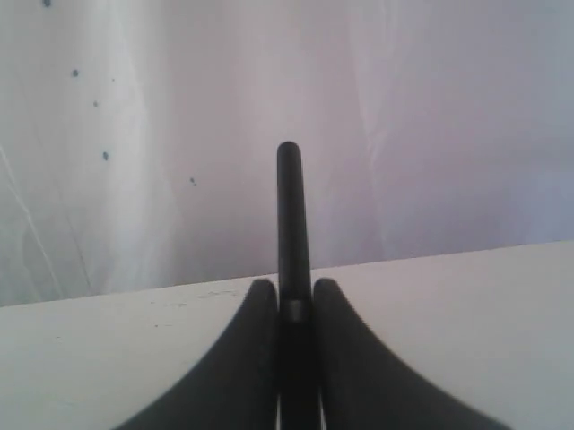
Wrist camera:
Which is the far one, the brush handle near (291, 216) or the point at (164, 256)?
The more distant is the point at (164, 256).
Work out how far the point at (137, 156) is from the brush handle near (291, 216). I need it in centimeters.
The distance is about 46.4 centimetres.
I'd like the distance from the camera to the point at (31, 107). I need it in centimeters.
55.3 centimetres or so.
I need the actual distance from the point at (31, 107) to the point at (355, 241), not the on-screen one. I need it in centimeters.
43.6 centimetres
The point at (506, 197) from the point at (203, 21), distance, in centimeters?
Estimated: 39.8 centimetres.
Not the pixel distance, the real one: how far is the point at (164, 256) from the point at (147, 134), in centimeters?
They're about 16.3 centimetres apart.
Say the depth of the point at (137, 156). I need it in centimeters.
Approximately 55.0 centimetres.
